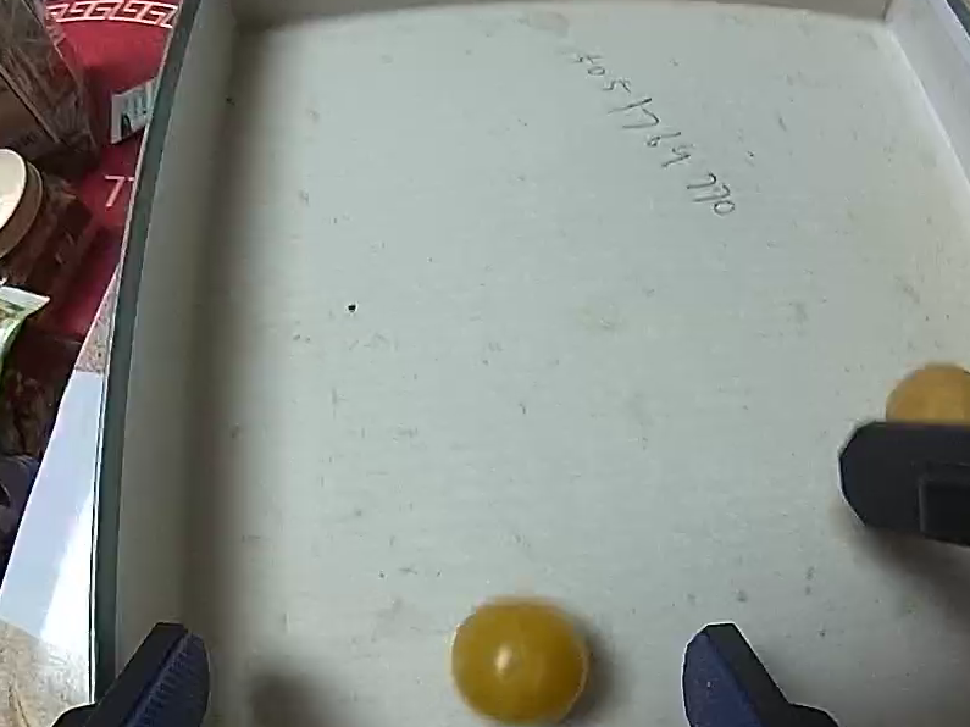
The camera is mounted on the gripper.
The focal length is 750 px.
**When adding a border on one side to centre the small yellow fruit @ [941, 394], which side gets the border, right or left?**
right

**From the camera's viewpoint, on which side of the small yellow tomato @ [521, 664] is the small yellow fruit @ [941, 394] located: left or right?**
right

